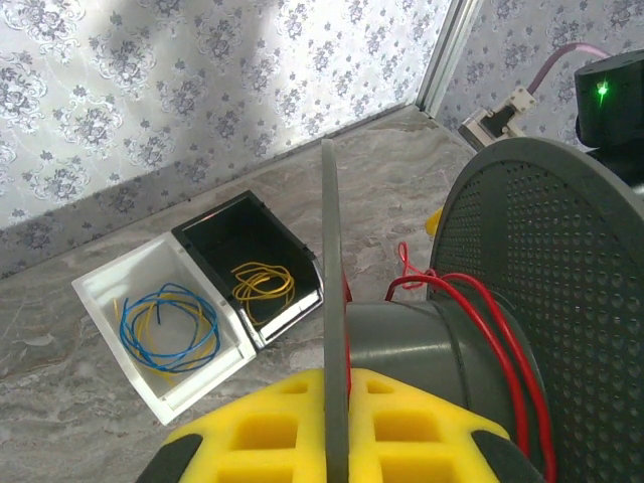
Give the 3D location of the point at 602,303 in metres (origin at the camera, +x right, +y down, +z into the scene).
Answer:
(0.070, 0.016, 0.099)

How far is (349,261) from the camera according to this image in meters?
0.597

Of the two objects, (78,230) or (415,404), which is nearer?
(415,404)

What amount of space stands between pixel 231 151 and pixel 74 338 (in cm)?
34.5

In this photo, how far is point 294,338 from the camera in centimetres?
51.5

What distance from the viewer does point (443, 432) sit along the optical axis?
0.063 meters

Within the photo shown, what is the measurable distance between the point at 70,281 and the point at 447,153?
2.203ft

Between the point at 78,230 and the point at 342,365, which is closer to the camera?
the point at 342,365

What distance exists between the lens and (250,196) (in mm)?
539

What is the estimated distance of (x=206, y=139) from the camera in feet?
1.917

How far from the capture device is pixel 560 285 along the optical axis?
113 mm

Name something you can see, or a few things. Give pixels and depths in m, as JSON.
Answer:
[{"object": "spool", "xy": [408, 337], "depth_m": 0.132}]

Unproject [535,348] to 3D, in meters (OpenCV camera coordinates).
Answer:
(0.066, 0.033, 0.123)

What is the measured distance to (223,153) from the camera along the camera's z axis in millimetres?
627

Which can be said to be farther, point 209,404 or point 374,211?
point 374,211

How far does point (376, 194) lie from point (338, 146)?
0.132 m

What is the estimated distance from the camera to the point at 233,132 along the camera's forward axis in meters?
0.610

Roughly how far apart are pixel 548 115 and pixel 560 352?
0.742 metres
